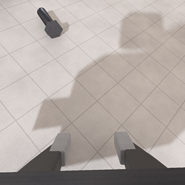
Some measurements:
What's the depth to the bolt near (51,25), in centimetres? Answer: About 13 centimetres
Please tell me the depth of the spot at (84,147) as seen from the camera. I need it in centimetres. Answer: About 10 centimetres
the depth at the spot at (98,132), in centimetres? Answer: About 11 centimetres
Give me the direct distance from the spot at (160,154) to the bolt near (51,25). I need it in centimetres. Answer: About 15 centimetres
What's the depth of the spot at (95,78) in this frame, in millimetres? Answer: About 133 millimetres
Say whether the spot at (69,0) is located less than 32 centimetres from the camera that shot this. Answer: Yes
